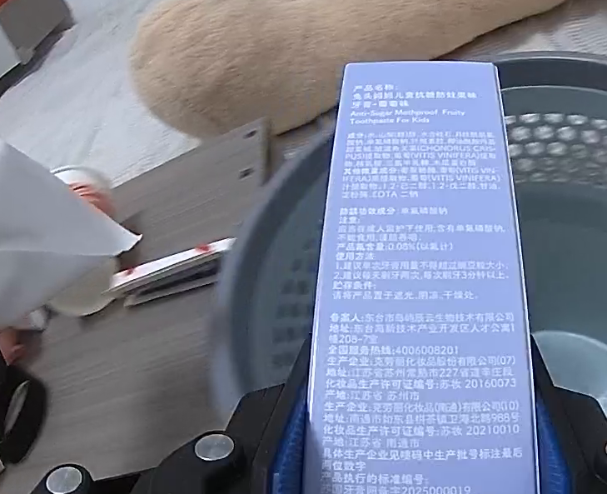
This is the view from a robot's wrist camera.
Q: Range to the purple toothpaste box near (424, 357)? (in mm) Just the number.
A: 94
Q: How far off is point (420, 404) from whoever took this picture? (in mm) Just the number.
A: 89
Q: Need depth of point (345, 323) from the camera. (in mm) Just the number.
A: 101
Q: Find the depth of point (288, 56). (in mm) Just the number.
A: 470
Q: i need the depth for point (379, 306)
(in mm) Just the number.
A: 101
